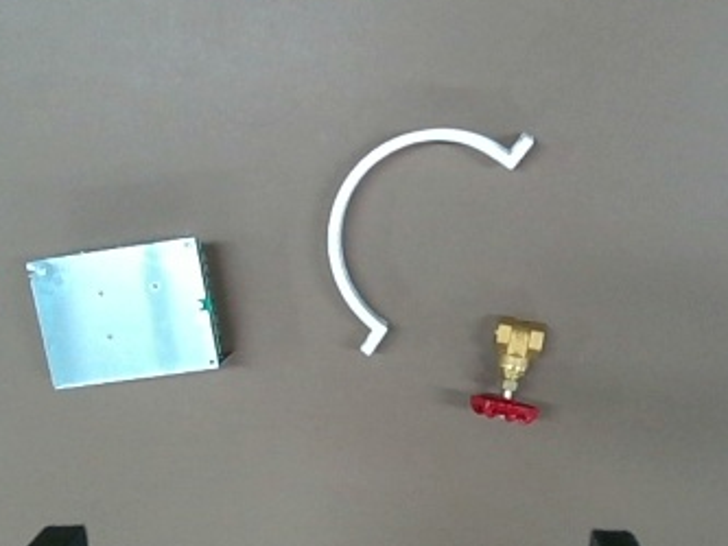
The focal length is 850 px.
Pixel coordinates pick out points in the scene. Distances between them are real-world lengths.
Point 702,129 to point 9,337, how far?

About 55.3 cm.

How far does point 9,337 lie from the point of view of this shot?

67.8 cm, roughly.

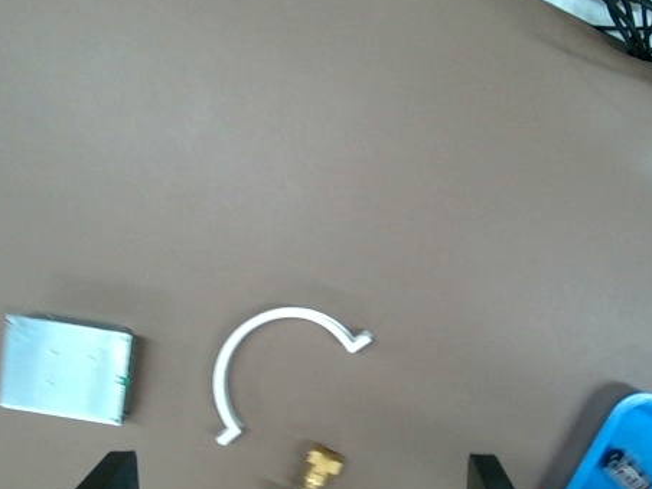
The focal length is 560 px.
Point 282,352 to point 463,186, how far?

About 26.8 cm.

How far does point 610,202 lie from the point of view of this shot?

60.1 cm, roughly.

